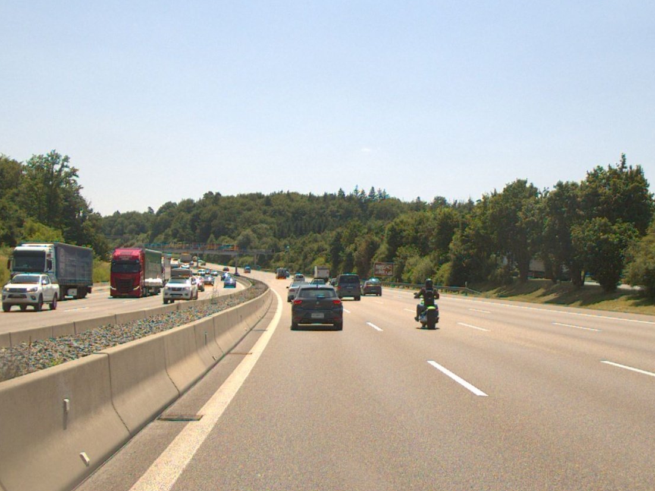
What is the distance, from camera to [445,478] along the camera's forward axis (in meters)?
7.58

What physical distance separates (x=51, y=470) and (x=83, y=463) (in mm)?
568

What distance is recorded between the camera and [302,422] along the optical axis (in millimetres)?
10749

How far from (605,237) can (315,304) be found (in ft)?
163

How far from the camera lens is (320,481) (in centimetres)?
751

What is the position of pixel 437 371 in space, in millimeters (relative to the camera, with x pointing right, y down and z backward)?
(1942, 2127, -16855)

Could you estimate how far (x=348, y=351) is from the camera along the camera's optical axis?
21.9m

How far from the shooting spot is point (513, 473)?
780 centimetres

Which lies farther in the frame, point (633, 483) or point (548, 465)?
point (548, 465)

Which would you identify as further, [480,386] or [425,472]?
[480,386]

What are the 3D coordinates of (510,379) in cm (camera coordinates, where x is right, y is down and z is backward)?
(296, 207, -1545)

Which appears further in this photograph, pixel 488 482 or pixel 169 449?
pixel 169 449

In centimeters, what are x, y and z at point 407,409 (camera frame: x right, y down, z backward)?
(99, 194, -1183)

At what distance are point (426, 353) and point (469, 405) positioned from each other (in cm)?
878

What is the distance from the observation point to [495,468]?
7964mm

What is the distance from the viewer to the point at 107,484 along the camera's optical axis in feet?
23.9

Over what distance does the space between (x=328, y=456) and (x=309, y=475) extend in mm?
829

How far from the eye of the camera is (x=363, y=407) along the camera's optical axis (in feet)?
39.6

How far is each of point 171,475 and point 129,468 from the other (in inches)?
18.3

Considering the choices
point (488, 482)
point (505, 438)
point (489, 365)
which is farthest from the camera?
point (489, 365)

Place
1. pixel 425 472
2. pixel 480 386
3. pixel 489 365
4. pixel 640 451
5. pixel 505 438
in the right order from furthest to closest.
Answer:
pixel 489 365
pixel 480 386
pixel 505 438
pixel 640 451
pixel 425 472

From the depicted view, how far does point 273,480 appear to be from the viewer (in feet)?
25.1

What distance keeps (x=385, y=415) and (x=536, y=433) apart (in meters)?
2.06
